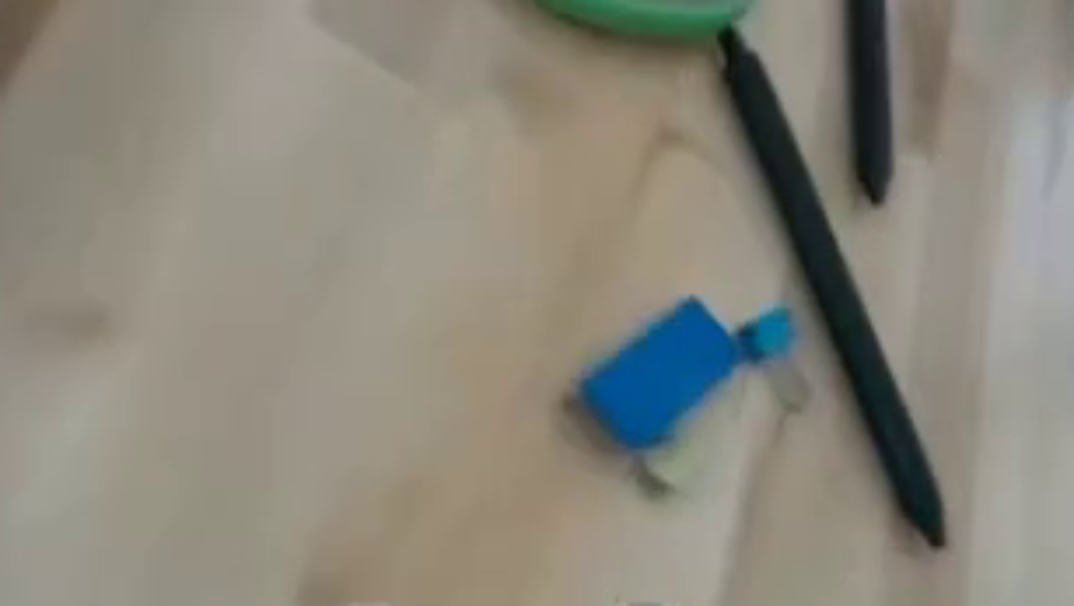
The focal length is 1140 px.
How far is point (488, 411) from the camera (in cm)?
23.8
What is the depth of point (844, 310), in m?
0.287
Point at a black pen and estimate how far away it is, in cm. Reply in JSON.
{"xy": [757, 103], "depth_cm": 29.7}
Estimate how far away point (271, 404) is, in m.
0.217
